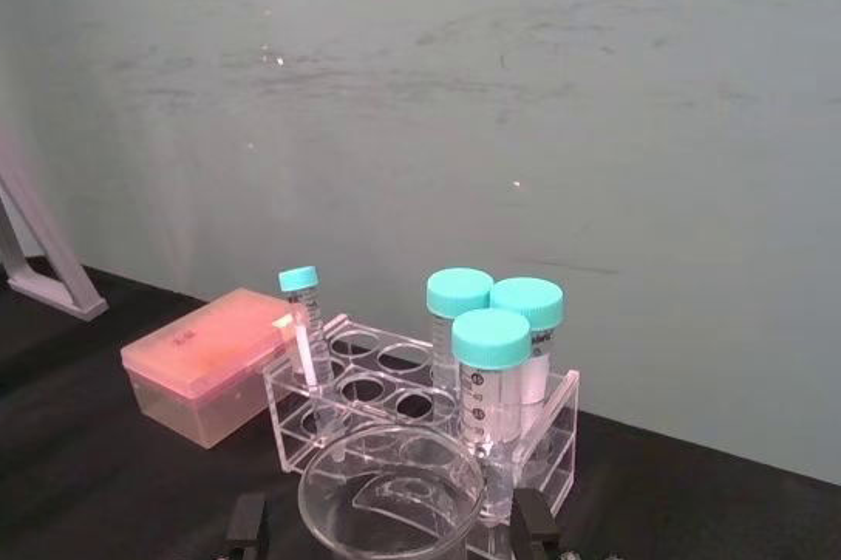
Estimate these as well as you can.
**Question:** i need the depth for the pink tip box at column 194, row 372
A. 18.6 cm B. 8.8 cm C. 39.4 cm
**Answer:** C

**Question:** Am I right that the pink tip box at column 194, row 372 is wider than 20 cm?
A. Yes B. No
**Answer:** B

